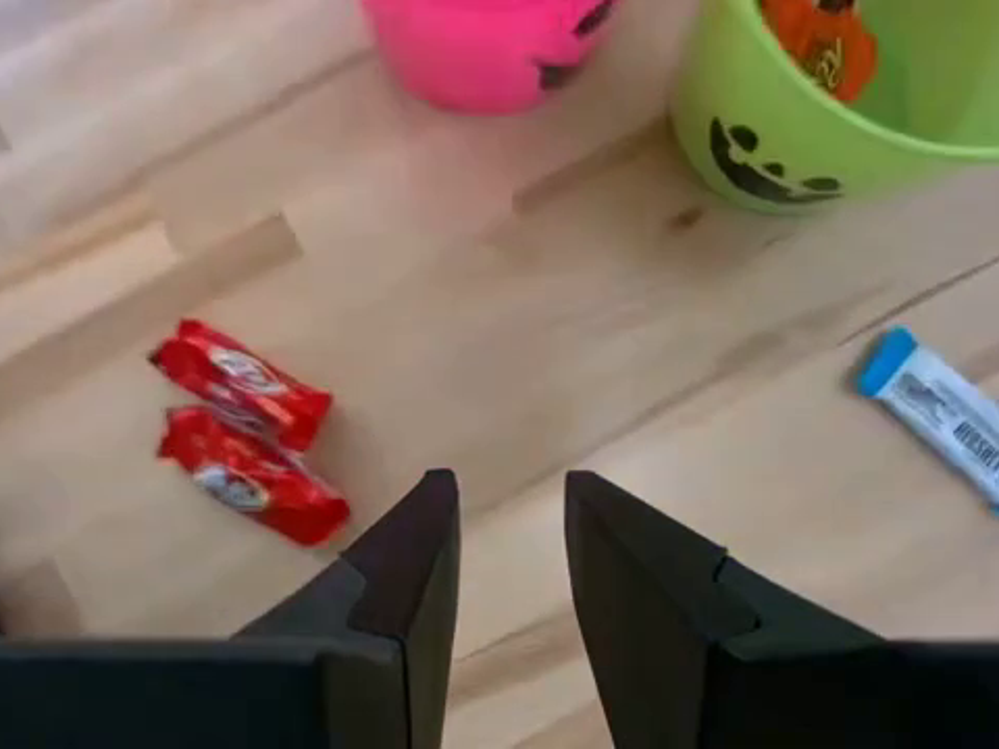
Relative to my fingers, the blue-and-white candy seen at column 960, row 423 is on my right.
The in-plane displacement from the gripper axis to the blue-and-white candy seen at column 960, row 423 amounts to 21.3 centimetres to the right and 6.2 centimetres down.
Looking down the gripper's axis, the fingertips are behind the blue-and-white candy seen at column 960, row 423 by 17.4 centimetres.
